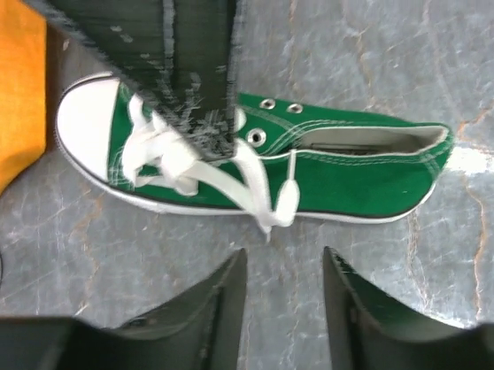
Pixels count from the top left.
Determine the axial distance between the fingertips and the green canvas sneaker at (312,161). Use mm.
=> 69 millimetres.
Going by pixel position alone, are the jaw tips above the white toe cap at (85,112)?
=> No.
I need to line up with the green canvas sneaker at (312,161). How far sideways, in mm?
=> 15 millimetres right.
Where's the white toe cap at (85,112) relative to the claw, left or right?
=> Left.
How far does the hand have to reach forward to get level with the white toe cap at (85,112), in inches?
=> 4.6 inches.
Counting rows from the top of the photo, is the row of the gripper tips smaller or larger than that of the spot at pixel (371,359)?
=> Smaller.
